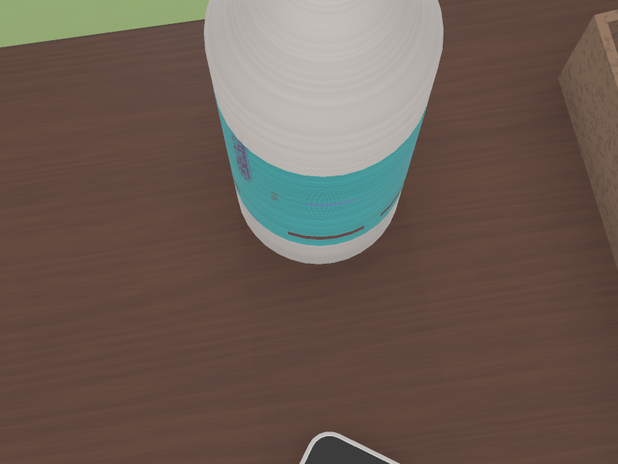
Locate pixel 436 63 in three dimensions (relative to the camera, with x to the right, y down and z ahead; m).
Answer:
(0.040, -0.053, 0.381)

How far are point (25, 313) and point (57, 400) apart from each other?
0.140 ft

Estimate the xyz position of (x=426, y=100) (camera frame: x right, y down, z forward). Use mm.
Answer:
(38, -43, 397)

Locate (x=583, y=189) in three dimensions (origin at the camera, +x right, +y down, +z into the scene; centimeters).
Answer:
(12.8, -2.0, 56.7)

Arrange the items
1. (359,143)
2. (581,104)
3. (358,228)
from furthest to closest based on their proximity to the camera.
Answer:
(581,104), (358,228), (359,143)

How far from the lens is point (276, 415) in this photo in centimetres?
54.3

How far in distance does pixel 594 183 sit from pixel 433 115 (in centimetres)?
8.1

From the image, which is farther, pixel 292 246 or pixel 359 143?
pixel 292 246

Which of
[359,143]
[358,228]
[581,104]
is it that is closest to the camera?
[359,143]

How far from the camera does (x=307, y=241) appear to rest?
513mm

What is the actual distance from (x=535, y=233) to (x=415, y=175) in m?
0.061

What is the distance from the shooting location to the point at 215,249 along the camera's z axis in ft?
1.838

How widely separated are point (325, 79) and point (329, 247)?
0.178 meters

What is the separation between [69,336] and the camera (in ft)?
1.808

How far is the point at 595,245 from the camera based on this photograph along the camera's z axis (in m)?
0.561

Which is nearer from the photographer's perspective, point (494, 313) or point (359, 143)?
point (359, 143)

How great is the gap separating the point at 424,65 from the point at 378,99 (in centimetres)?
2.0

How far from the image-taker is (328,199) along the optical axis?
17.42 inches

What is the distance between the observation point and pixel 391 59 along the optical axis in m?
0.358

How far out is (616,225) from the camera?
0.544 metres

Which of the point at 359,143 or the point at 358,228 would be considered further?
the point at 358,228

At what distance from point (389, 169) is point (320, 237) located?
7.5cm

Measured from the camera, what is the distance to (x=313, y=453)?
53.2cm
